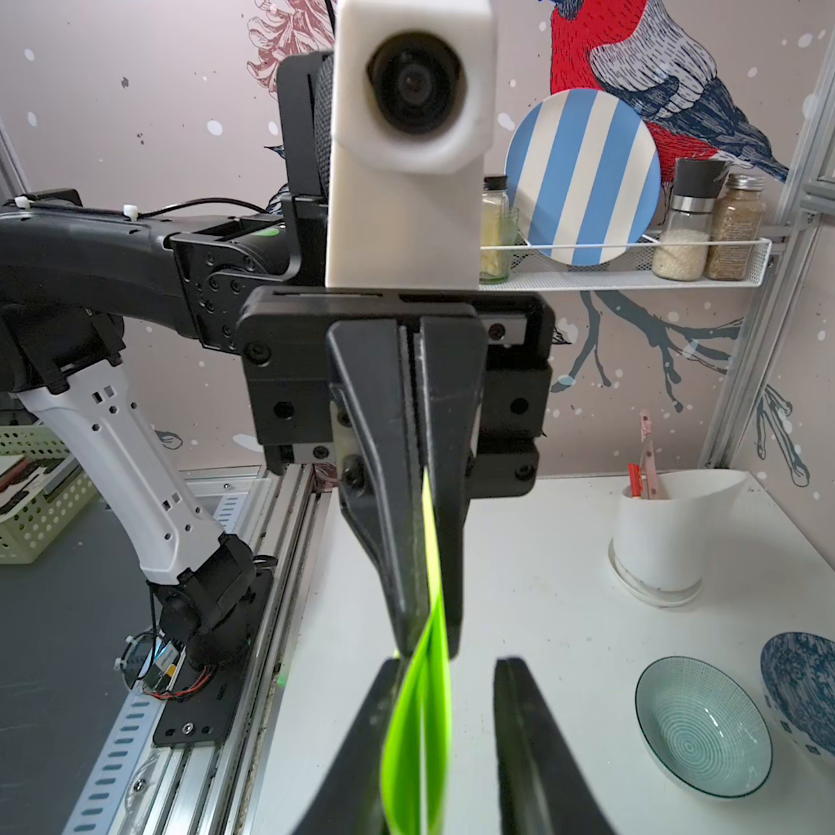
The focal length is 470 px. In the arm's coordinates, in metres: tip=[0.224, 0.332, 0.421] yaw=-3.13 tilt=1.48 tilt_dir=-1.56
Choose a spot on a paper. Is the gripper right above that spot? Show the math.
Paper: pixel (414, 721)
Going straight down, the gripper lands at: (452, 680)
Error right in the image ≈ -0.006 m
Error up in the image ≈ -0.018 m
Image right, in the arm's axes = (cos(yaw), sin(yaw)) = (cos(-3.13), sin(-3.13)) = (-1.000, -0.012)
Image up, in the arm's axes = (-sin(yaw), cos(yaw)) = (0.012, -1.000)
Move = error right × image right + error up × image up = -0.006 × (-1.000, -0.012) + (-0.018) × (0.012, -1.000) = (0.006, 0.018) m
Target = tip + move = (0.224, 0.332) + (0.006, 0.018) = (0.230, 0.350) m
Distance to move = √(0.006² + 0.018²) = 0.019 m
Lined up (within 0.02 m)? 0.019 < 0.02, so yes
